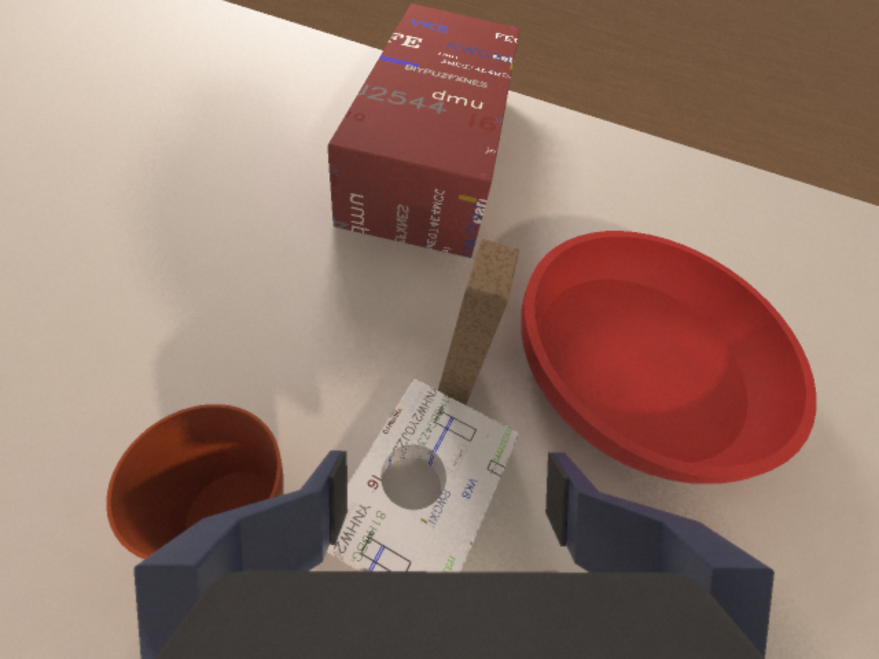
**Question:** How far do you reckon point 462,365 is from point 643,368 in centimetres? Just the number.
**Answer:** 11.2

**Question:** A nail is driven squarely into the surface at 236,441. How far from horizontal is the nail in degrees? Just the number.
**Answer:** 8

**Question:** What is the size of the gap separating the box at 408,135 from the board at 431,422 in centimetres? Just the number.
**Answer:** 10.1

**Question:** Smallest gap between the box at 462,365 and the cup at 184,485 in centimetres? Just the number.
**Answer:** 7.5

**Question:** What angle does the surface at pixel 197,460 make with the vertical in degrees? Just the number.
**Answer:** 8

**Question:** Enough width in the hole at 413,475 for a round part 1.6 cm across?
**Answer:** yes

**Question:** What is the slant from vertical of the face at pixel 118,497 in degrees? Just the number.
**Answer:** 4

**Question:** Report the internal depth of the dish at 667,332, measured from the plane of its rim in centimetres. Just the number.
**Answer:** 2.6

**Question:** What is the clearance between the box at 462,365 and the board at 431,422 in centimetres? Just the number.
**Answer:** 0.4

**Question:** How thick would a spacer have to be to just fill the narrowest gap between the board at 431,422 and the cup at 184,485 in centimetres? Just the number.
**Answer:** 1.4

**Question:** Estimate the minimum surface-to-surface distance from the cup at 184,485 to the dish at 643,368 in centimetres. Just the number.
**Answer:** 11.5

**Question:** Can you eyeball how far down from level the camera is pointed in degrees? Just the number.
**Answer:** 54

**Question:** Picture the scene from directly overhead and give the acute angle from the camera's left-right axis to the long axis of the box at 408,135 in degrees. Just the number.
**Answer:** 80

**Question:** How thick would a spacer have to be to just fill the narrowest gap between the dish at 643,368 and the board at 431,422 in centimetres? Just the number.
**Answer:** 2.1

